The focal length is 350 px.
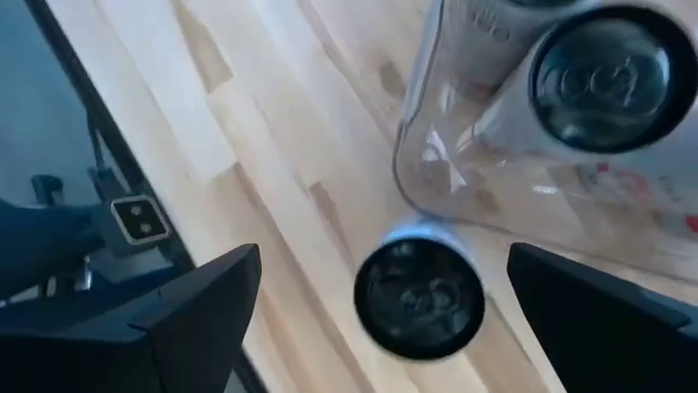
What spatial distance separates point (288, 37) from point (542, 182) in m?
0.25

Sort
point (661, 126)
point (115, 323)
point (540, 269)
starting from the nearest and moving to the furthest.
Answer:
point (115, 323)
point (540, 269)
point (661, 126)

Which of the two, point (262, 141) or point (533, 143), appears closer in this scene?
point (533, 143)

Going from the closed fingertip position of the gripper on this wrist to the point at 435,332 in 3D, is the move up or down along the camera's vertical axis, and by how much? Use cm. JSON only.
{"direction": "down", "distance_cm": 3.9}

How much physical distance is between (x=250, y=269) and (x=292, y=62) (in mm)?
258

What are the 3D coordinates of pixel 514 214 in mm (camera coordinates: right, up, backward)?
(127, -14, -285)

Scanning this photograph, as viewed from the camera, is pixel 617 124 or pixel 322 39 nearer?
pixel 617 124

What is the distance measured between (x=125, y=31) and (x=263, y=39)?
5.82 inches

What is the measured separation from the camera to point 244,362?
0.34 meters

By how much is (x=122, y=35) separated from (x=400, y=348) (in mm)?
389

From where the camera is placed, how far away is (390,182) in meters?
0.30

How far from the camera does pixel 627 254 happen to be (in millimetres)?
270

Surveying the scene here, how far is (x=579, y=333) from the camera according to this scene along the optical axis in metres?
0.08

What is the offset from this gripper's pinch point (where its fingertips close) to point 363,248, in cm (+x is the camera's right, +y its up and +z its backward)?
(-0.4, -2.7, -20.3)

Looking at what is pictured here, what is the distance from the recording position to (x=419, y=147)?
0.30 meters

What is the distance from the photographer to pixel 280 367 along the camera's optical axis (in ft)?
1.10

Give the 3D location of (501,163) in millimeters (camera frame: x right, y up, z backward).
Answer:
(116, 27, -283)

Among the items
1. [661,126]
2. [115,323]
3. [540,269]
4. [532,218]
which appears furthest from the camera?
[532,218]

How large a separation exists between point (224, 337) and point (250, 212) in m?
0.26

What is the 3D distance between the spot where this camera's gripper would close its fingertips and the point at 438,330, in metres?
0.06

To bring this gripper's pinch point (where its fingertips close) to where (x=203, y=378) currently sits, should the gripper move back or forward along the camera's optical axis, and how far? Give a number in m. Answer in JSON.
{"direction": "back", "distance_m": 0.034}

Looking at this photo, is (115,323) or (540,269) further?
(540,269)

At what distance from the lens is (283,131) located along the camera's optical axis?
0.32 metres

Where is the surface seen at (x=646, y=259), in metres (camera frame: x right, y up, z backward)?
(0.221, -0.048, -0.268)

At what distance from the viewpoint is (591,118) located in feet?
0.42

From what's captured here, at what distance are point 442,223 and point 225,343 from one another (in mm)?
236

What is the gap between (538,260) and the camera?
9.2 cm
